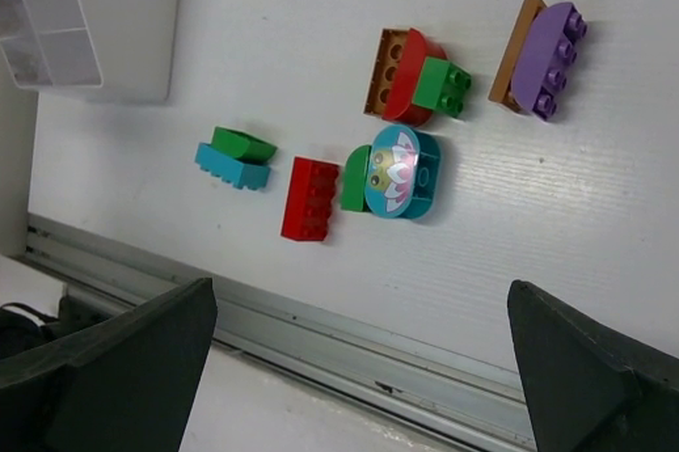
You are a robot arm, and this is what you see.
Prompt: Nudge the purple brick near x=547, y=53 a little leftward in the picture: are the green brick near x=442, y=88 and the purple brick near x=547, y=53 then further apart or closer together?
Response: closer together

Prompt: If x were measured rightward from the left edge, which of the green brick near x=442, y=88 and the image centre would have the higher x, the centre or the object?
Response: the object

